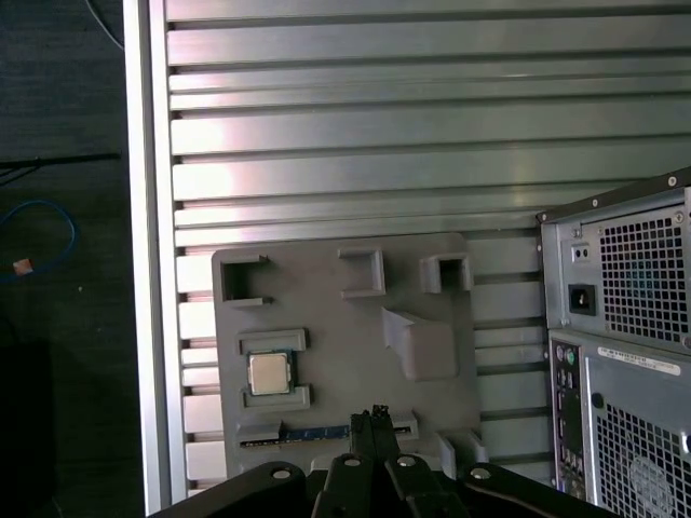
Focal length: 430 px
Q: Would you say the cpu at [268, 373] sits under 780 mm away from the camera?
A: Yes
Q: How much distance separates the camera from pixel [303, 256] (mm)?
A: 364 mm
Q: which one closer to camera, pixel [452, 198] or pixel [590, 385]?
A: Pixel [590, 385]
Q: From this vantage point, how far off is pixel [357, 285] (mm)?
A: 365 mm
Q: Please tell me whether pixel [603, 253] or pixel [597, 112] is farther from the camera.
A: Pixel [597, 112]
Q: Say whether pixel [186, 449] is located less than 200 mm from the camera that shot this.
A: No
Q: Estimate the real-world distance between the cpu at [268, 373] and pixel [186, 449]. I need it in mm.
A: 102 mm
